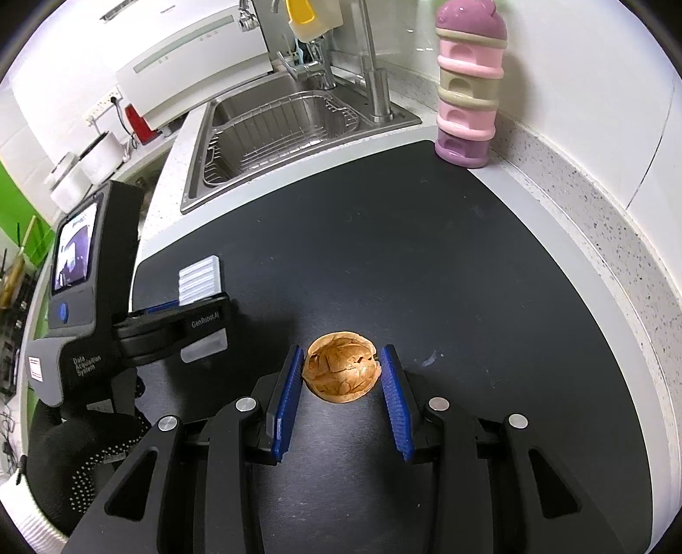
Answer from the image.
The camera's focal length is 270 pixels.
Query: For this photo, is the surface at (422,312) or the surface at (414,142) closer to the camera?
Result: the surface at (422,312)
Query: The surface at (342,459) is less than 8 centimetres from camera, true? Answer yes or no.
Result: no
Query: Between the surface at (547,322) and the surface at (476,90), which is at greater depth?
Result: the surface at (476,90)
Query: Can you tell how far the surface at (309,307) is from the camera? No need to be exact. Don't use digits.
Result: twenty-two centimetres
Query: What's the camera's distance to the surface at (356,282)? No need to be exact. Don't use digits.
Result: twenty-three centimetres
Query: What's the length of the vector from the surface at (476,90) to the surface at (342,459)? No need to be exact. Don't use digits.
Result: thirty-five centimetres
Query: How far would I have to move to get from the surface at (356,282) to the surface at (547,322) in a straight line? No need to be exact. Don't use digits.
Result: seventeen centimetres
